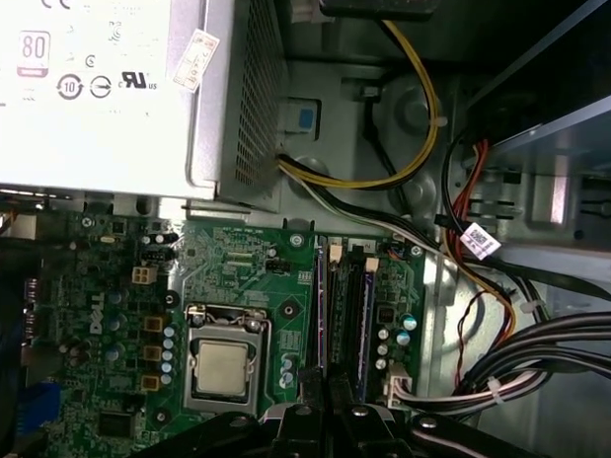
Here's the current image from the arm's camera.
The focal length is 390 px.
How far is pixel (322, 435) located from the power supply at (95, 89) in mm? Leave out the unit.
104
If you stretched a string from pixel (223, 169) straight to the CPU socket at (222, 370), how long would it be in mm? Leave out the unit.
171
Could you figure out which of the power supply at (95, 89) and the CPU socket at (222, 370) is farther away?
CPU socket
